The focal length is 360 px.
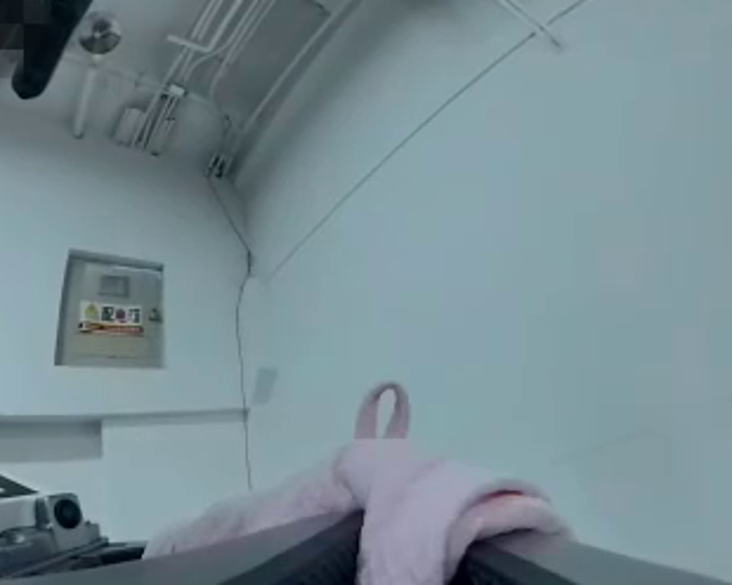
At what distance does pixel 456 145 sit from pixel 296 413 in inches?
47.19

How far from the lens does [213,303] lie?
1.68 metres

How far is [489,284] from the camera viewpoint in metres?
0.93

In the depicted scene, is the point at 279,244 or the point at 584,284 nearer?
the point at 584,284

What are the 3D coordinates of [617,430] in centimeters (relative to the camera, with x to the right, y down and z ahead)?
(55.2, 29.8, 63.7)

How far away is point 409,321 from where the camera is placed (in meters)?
1.11

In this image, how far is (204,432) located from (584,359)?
1461 millimetres

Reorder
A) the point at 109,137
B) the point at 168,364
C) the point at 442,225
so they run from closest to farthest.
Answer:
the point at 442,225 < the point at 168,364 < the point at 109,137

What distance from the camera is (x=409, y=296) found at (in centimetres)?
112.5

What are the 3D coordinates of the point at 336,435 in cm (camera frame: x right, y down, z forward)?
(-11.7, 53.3, 127.4)

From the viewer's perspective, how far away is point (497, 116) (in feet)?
3.20

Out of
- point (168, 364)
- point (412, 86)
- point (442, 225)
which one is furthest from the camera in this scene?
point (168, 364)

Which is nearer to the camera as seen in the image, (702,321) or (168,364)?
(702,321)

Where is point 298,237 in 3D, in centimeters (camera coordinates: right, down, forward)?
(-29.9, -24.7, 158.9)

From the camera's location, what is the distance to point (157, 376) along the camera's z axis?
1362 mm

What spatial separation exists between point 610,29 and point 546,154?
0.42 meters

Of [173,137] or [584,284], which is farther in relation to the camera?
[173,137]

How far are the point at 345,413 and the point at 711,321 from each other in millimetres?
1129

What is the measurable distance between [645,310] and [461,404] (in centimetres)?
53.7

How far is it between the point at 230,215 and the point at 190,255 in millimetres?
370

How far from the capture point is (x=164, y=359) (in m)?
1.42

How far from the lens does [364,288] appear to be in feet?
4.18

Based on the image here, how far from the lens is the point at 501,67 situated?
97.7 centimetres
